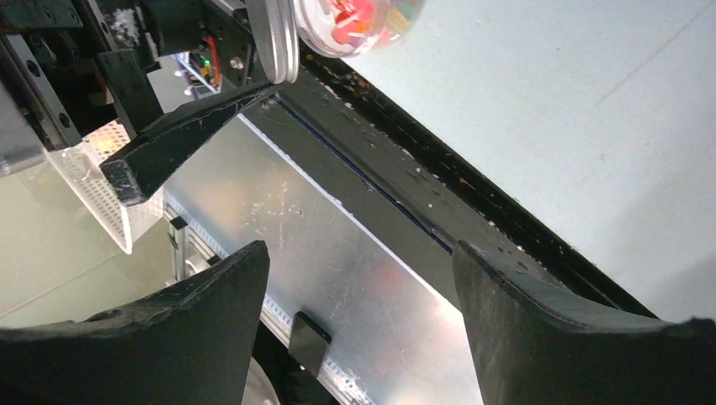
Left or right of the gripper: the silver metal lid at 272,17? Answer: Left.
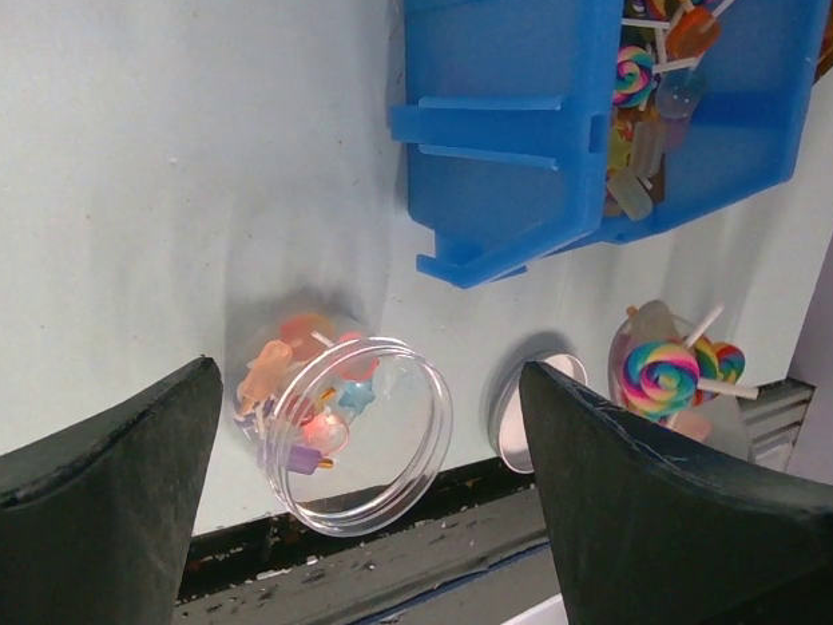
Left or right of the gripper: the blue bin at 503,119? Answer: Right.
